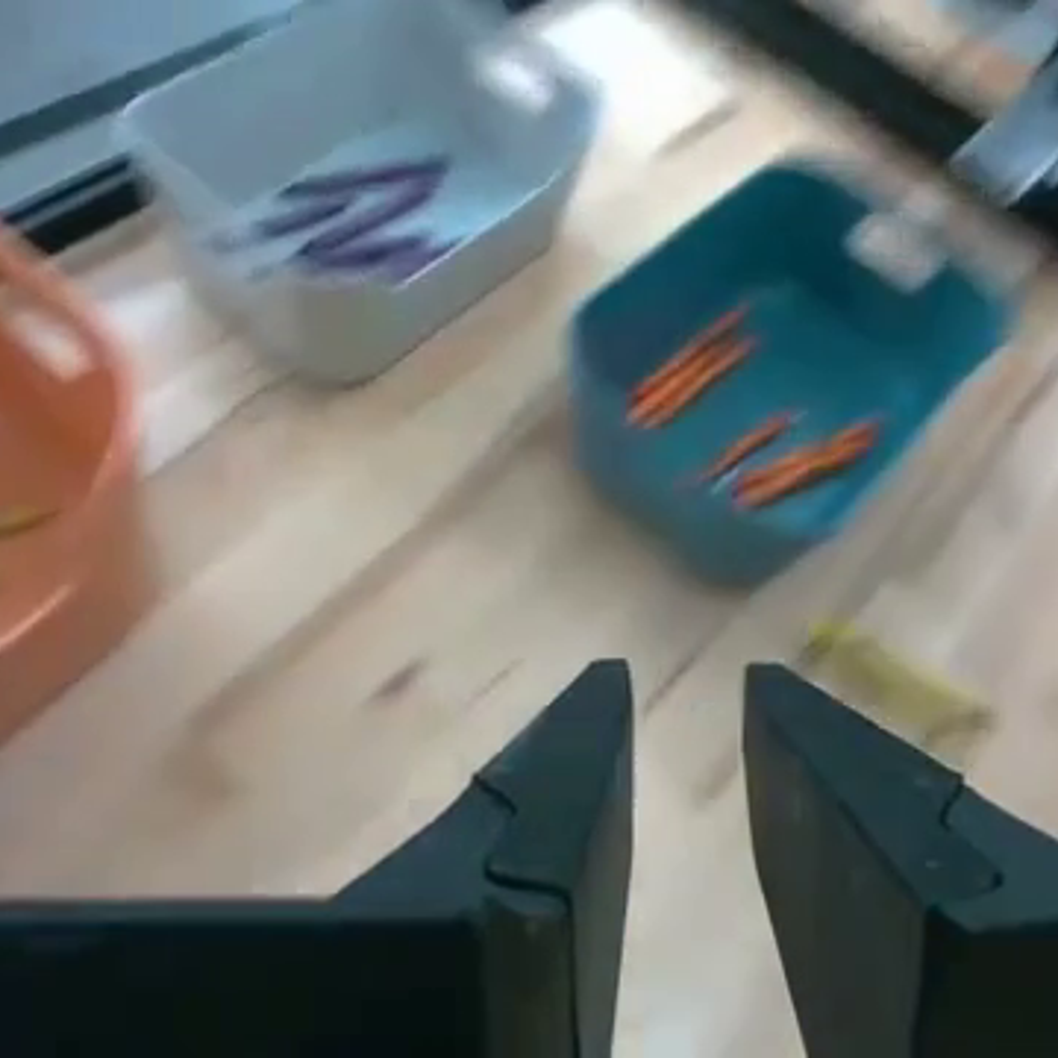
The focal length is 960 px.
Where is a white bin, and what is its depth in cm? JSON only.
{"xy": [383, 83], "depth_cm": 52.1}
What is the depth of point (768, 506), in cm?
46.3
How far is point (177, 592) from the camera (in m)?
0.39
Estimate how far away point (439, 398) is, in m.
0.46
